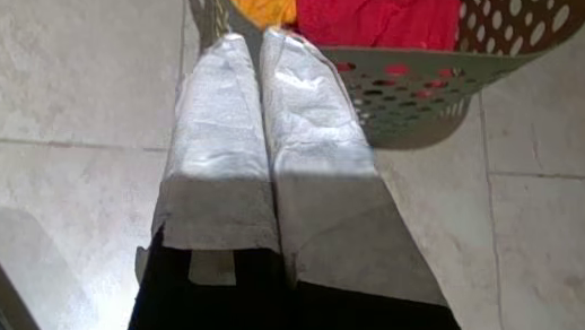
Depth of the spot at pixel (66, 101) from the viewer?
A: 60.9 inches
B: 29.5 inches
Answer: B
Is the spot at pixel (377, 90) more in the foreground than the spot at pixel (520, 200)?
A: No
B: Yes
Answer: B
how far between the spot at pixel (505, 166) and the spot at pixel (520, 200)
A: 2.9 inches
B: 1.5 inches
Answer: B
